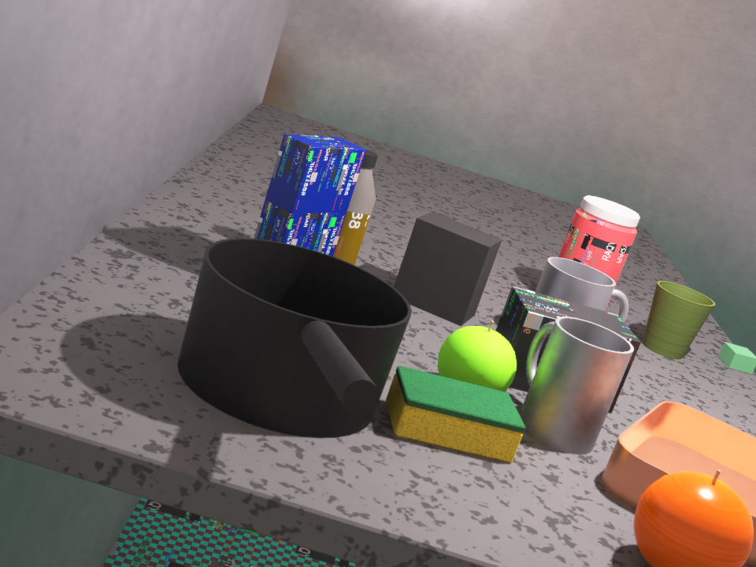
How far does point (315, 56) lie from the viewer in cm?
327.7

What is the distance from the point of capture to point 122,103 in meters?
1.03

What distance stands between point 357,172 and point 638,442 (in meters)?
0.38

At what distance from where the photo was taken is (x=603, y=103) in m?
3.33

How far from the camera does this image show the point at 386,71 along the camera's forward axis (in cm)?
329.4

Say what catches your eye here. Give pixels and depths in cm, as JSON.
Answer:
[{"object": "pot", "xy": [272, 342], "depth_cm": 79.1}]

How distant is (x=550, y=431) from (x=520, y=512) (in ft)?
0.47

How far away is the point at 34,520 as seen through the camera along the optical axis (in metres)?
1.23

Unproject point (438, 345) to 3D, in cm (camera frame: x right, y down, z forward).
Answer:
(6.1, 6.3, 110.6)

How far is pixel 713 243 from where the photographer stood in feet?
11.42

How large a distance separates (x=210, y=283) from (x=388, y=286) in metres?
0.17

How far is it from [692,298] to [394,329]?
646 millimetres

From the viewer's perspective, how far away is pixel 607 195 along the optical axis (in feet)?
11.24

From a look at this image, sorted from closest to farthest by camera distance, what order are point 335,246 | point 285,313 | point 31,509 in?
1. point 285,313
2. point 335,246
3. point 31,509

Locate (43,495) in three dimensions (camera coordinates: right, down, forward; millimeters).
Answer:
(-379, 240, 1235)

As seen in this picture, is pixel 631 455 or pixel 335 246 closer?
pixel 631 455

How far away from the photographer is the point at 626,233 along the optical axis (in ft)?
4.30

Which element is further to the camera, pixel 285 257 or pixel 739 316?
pixel 739 316
